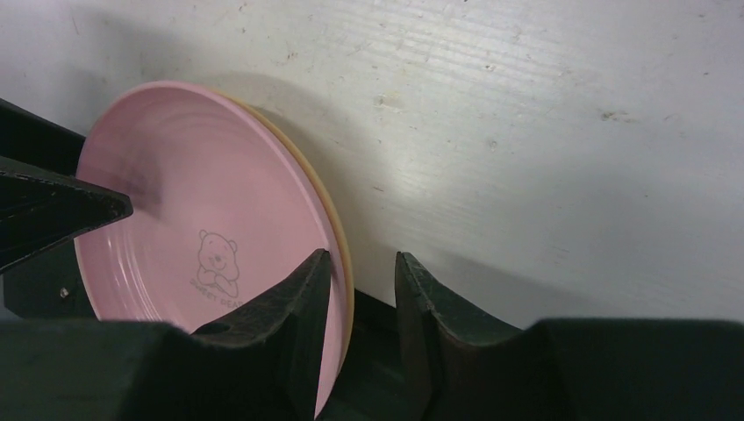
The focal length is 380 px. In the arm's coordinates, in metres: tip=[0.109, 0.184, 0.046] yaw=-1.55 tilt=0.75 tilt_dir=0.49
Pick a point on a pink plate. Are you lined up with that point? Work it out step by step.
Pink plate: at (228, 224)
Going straight down, the gripper lands at: (398, 228)
Offset right in the image ~ -0.096 m
Offset up in the image ~ -0.005 m
Image right, in the arm's axes = (cos(yaw), sin(yaw)) = (cos(-1.55), sin(-1.55)) = (0.021, -1.000)
Image up, in the arm's axes = (-sin(yaw), cos(yaw)) = (1.000, 0.021)
Move = offset right * image right + offset up * image up = -0.096 * (0.021, -1.000) + (-0.005) * (1.000, 0.021) = (-0.007, 0.096) m
Target = tip + move = (0.109, 0.184) + (-0.007, 0.096) = (0.102, 0.280) m
Distance to move = sqrt((-0.007)**2 + 0.096**2) = 0.096 m
Lined up (within 0.02 m)? 0.096 >= 0.02, so no
